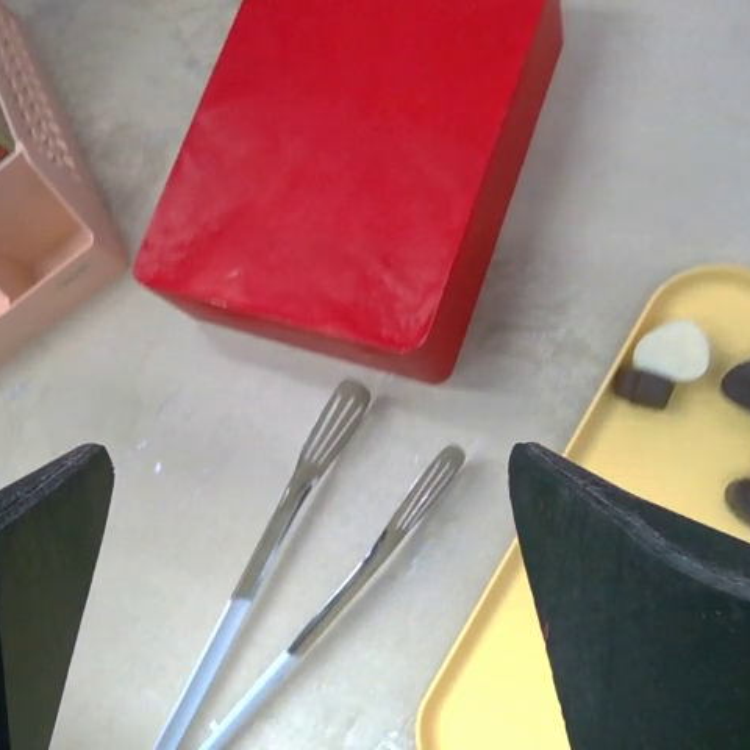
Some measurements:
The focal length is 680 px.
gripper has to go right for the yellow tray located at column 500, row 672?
yep
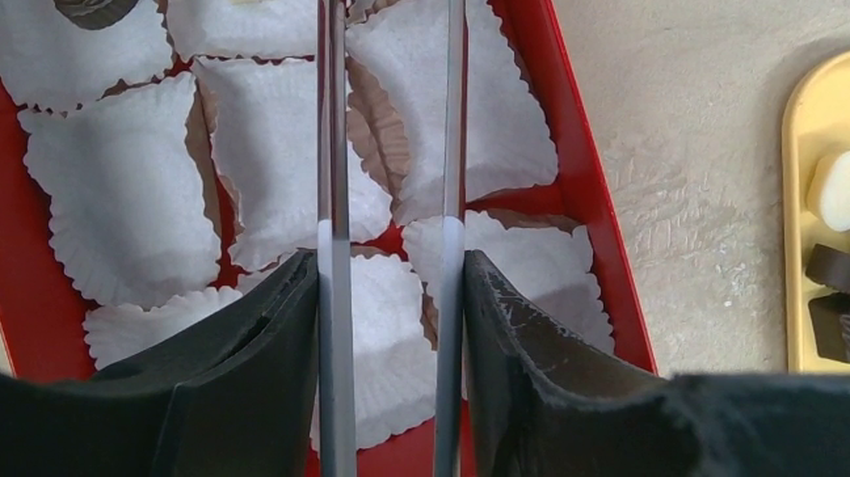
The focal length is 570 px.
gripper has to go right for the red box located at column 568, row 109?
yep
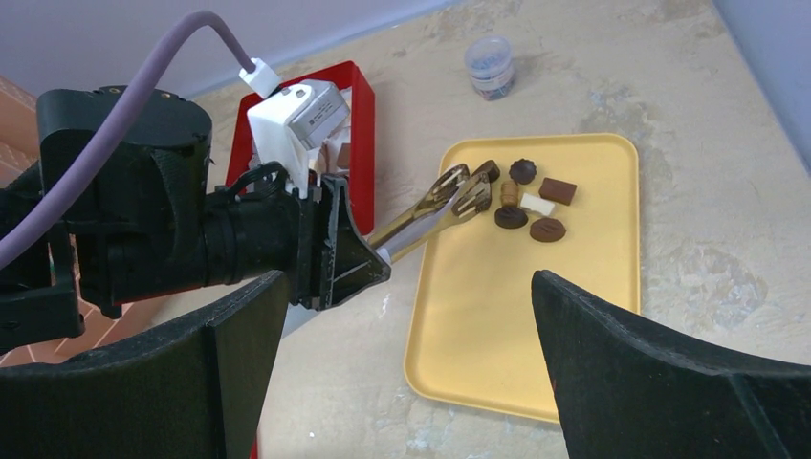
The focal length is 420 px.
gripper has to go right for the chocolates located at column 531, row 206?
yep
